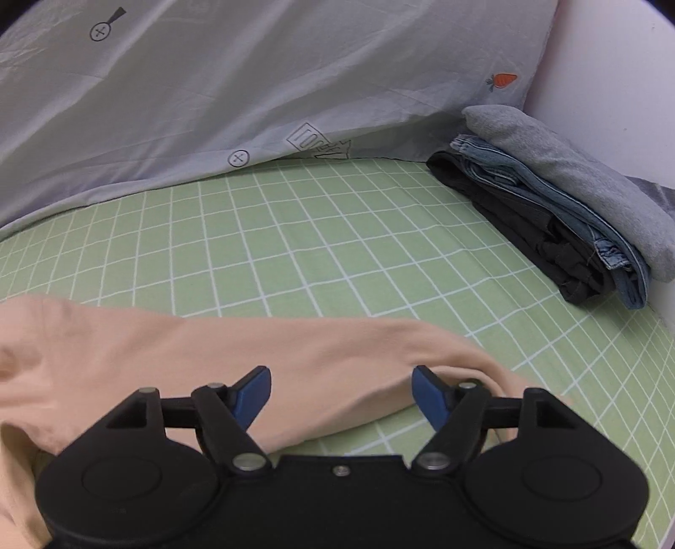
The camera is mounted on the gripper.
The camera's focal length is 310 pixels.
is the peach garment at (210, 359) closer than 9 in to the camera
Yes
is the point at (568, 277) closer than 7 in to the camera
No
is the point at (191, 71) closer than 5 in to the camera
No
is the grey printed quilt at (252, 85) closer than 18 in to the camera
Yes
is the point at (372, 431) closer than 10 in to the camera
Yes
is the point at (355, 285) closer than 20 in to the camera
Yes
